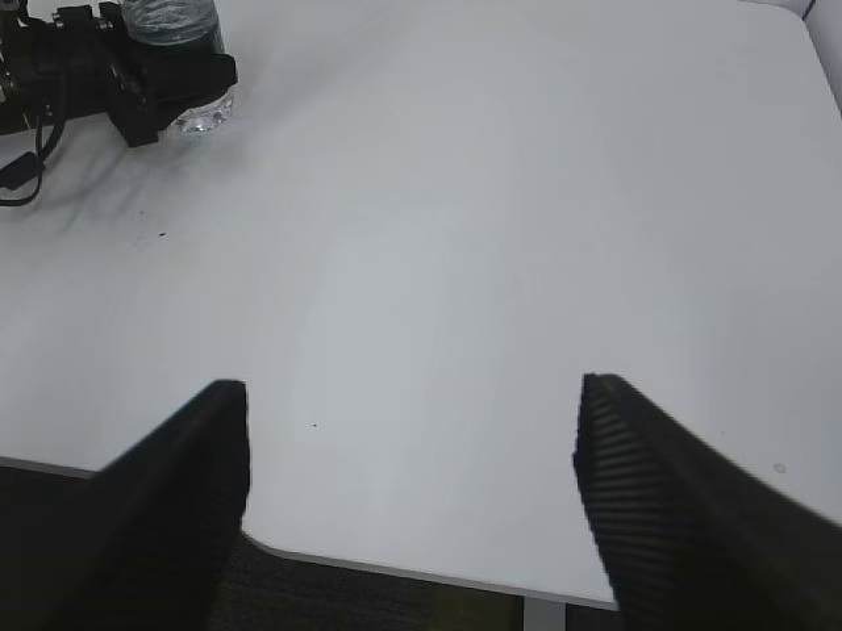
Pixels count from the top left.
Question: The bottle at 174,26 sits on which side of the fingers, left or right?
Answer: My answer: left.

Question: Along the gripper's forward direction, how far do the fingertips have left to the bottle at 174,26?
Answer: About 37.1 centimeters, forward only.

